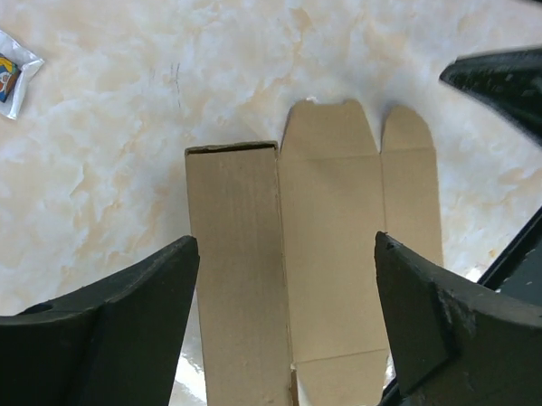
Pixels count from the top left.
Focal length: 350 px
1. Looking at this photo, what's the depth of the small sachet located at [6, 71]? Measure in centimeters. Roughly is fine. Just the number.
25
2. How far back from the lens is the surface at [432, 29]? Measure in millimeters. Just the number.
302
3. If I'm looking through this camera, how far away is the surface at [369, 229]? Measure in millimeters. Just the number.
303
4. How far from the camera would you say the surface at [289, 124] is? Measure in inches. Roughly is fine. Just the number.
11
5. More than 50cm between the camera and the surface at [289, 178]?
No
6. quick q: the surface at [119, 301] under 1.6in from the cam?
No
